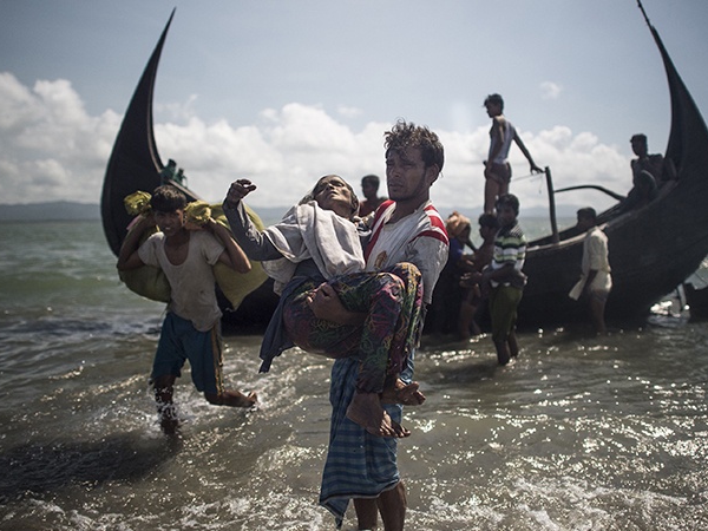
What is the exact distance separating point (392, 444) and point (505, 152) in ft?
20.5

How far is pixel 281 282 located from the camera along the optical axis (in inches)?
89.6

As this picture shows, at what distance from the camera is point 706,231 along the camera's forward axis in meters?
8.56

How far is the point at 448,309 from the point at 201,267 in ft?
15.9

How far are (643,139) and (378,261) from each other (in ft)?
27.1

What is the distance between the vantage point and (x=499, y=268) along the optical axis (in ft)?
18.5

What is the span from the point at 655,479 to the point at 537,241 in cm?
664

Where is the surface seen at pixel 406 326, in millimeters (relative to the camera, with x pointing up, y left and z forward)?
(-217, -188, 1906)

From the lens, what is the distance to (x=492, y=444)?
3799 mm

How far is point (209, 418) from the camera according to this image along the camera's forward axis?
4482mm

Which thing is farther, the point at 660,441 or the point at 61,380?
the point at 61,380

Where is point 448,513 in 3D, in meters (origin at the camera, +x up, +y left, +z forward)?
(-1.36, -0.52, 2.92)

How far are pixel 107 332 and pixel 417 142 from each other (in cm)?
781

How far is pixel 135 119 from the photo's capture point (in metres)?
8.36

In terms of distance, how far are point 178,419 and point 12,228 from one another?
8813 cm

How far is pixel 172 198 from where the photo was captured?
3.52 meters

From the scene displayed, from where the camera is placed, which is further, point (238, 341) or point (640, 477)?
point (238, 341)

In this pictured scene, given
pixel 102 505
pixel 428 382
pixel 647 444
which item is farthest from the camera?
pixel 428 382

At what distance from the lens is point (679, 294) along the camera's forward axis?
9.79 meters

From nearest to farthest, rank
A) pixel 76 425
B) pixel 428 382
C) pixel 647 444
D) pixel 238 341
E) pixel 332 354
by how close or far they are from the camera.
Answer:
pixel 332 354
pixel 647 444
pixel 76 425
pixel 428 382
pixel 238 341

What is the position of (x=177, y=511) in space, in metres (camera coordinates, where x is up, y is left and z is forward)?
(-1.38, 0.99, 3.01)

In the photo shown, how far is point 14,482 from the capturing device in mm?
3451
